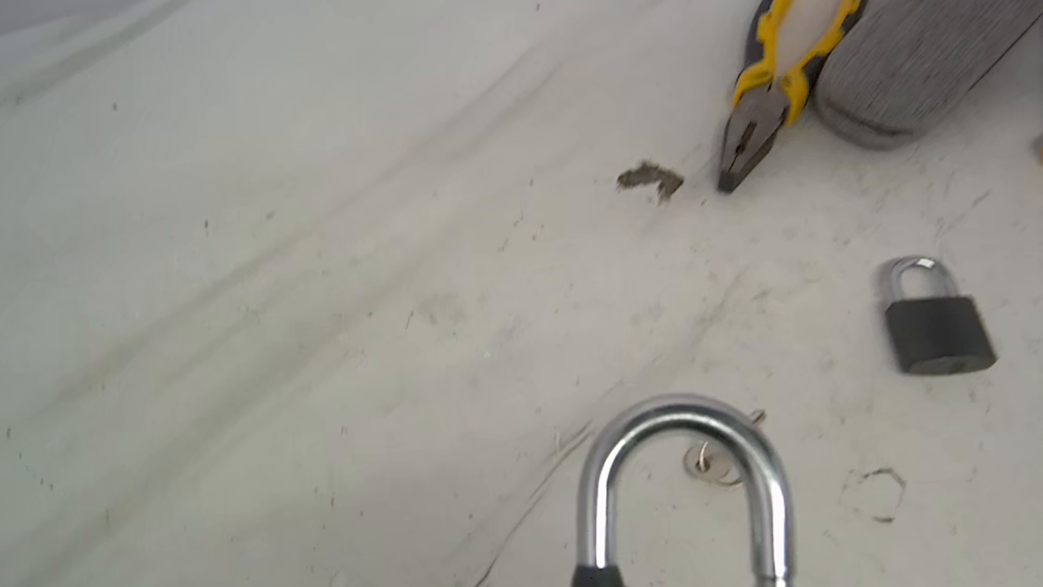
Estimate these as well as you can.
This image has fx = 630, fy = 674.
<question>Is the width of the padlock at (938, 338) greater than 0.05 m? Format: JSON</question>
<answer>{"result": false}</answer>
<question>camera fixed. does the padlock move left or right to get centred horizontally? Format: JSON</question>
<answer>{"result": "left"}</answer>
